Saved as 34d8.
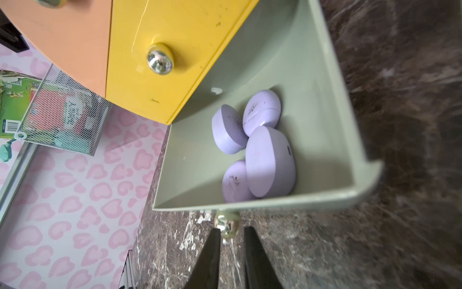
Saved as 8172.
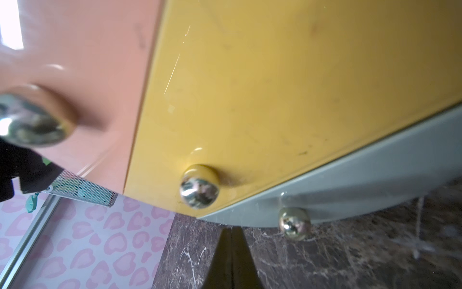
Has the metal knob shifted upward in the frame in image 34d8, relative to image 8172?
yes
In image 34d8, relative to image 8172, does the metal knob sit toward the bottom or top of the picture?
top
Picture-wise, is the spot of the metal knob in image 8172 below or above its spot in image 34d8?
below
